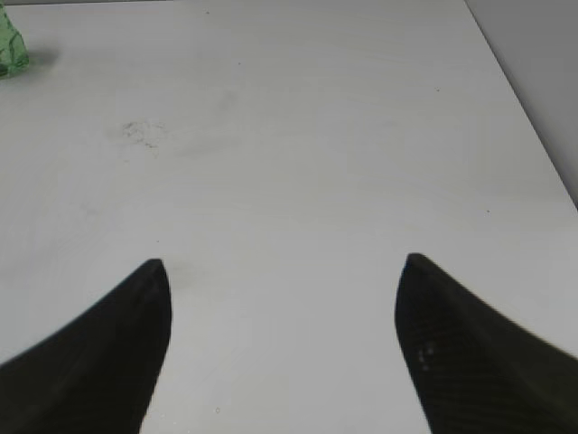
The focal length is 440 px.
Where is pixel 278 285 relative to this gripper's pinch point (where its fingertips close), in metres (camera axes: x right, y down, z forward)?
(-0.009, 0.044, 0.243)

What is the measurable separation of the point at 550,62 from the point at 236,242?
14.78 inches

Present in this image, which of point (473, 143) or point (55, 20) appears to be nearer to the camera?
point (473, 143)

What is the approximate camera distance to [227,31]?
0.58m

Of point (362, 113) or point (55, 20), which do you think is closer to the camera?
point (362, 113)

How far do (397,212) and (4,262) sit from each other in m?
0.34

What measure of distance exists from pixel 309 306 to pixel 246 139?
196 millimetres

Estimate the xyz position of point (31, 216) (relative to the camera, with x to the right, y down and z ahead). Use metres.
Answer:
(-0.237, 0.015, 0.407)

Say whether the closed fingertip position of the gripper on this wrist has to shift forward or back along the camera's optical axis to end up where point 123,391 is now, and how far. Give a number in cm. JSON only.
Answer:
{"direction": "back", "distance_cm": 3.3}

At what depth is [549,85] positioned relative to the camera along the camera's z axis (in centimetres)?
47.1

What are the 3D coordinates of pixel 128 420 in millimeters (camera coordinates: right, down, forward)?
(-33, 45, 91)

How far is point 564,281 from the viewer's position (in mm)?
366

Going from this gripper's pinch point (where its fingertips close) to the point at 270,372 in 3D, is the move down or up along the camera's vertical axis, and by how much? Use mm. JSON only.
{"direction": "down", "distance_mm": 99}

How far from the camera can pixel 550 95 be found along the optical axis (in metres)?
0.47

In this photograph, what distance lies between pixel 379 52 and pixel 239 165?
0.805 feet

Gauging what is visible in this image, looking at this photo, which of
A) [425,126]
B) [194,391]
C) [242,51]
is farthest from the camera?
[242,51]

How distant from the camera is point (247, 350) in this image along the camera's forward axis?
33.3 cm

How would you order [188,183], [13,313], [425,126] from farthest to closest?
[425,126] → [188,183] → [13,313]

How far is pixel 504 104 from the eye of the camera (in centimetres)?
49.5

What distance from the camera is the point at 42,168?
0.44 m

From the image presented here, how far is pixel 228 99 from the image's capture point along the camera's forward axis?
19.86 inches

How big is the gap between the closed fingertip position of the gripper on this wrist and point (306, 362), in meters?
0.23

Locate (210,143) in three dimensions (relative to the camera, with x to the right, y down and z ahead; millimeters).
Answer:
(-84, -60, 463)

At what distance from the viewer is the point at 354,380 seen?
320mm

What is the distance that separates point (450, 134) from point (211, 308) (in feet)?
0.99

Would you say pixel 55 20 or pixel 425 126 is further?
pixel 55 20

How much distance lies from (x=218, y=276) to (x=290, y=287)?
0.06m
